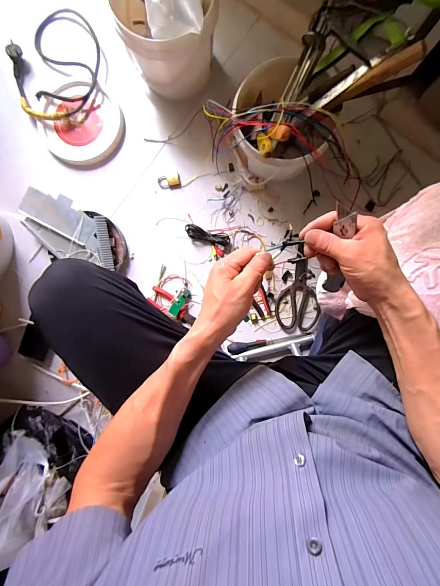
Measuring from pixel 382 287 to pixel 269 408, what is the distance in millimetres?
198

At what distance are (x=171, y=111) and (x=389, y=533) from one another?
95.5 centimetres

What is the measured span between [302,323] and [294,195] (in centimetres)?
34.4

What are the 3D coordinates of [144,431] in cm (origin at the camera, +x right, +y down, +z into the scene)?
(-9.1, 16.6, 35.6)

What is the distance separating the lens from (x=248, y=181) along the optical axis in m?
0.800

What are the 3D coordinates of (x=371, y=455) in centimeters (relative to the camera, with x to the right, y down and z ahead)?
(15.6, 16.8, 30.7)

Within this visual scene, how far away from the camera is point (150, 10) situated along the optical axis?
577 mm

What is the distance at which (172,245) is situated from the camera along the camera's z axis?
2.658 ft

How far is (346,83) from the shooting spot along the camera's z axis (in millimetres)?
584

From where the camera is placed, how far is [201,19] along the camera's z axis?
1.940ft

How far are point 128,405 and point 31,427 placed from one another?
1.626 feet

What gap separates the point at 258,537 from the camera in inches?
8.94

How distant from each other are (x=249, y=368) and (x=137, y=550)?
0.276 m

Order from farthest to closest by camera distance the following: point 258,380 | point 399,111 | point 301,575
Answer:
point 399,111
point 258,380
point 301,575

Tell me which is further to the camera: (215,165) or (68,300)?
(215,165)

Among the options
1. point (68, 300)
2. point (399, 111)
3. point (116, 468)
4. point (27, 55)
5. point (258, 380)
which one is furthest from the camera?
point (27, 55)

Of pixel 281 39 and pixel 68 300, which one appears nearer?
pixel 68 300

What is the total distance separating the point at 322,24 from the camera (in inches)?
23.58

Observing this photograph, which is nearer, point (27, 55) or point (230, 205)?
point (230, 205)

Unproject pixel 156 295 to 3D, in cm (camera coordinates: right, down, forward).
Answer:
(-17.1, 0.6, 80.5)

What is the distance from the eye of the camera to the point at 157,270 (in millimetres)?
806

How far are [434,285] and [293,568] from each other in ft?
1.129

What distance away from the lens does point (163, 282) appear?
0.807m
